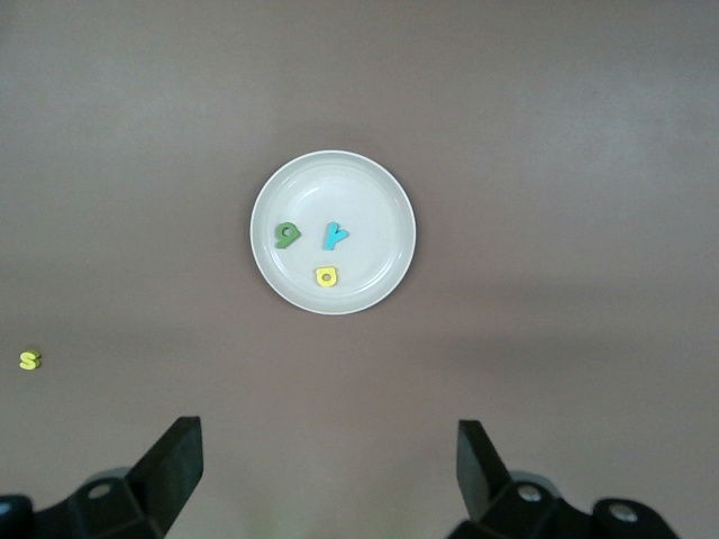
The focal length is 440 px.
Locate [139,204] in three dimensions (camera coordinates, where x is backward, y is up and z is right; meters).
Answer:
(-0.534, 0.082, -0.275)

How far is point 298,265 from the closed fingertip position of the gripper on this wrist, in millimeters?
396

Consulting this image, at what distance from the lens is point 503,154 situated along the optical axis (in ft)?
1.737

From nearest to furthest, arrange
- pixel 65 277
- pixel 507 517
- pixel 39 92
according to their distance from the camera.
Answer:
pixel 507 517 < pixel 39 92 < pixel 65 277

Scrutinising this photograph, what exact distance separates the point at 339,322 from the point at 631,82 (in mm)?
461

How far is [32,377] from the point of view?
57.8 cm

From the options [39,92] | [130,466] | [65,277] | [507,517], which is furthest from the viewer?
[130,466]

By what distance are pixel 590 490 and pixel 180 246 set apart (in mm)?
663

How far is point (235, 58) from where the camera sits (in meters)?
0.502

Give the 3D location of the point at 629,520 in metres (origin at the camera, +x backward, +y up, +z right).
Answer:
(-0.092, -0.053, 0.057)

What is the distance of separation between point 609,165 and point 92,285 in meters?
0.669

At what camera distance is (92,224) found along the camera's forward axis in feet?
1.765

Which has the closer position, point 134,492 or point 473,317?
point 134,492

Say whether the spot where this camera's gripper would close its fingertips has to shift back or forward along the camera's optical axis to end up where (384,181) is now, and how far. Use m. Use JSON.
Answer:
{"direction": "forward", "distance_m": 0.353}

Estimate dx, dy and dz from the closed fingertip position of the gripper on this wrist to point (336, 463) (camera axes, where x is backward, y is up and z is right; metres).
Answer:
(-0.447, -0.211, -0.026)

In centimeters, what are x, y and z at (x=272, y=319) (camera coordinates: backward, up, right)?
(-56.7, -6.3, -11.7)

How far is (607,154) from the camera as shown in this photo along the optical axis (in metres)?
0.530

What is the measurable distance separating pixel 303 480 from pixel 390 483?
123mm

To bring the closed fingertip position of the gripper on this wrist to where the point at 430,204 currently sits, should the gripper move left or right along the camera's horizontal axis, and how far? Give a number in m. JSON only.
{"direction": "right", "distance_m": 0.096}

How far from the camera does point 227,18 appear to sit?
1.619 ft

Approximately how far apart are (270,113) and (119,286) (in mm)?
293

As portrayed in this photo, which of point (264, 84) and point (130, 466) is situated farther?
point (130, 466)

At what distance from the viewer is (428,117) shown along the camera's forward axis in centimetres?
51.9

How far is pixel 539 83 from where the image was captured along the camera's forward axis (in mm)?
513

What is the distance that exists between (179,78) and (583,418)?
0.683 metres

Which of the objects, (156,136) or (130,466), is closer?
(156,136)

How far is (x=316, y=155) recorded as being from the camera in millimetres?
505
